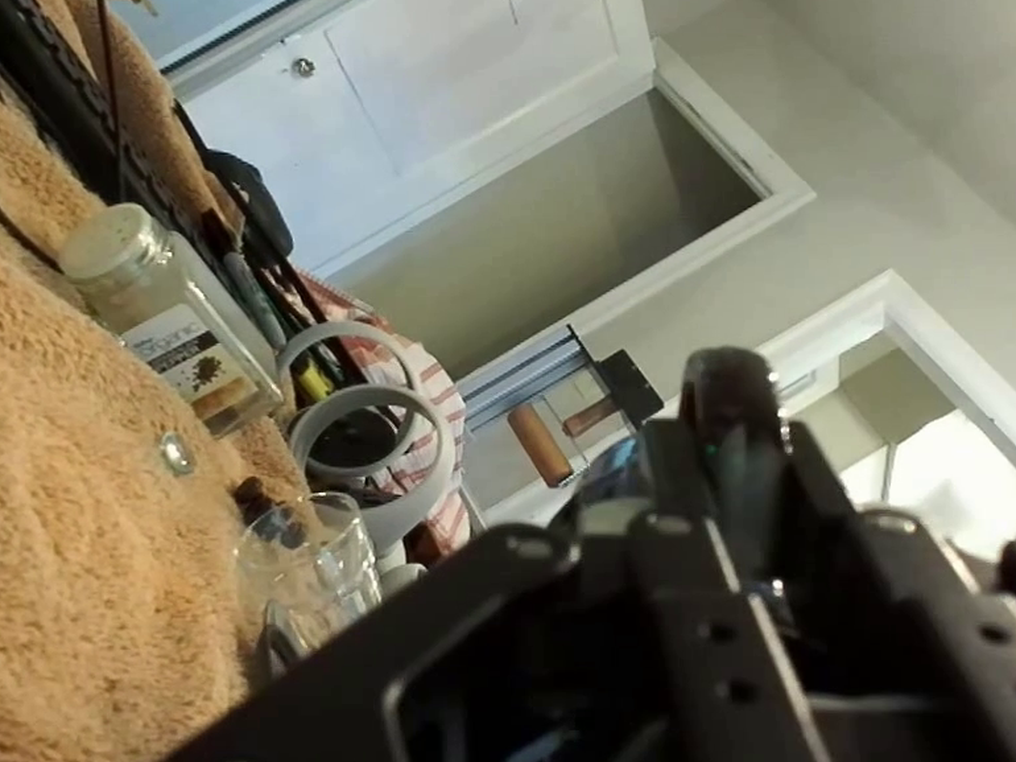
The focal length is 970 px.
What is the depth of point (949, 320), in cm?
322.3
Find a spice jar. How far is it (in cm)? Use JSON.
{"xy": [158, 300], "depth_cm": 38.7}
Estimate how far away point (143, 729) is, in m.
0.246
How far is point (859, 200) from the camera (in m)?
3.591
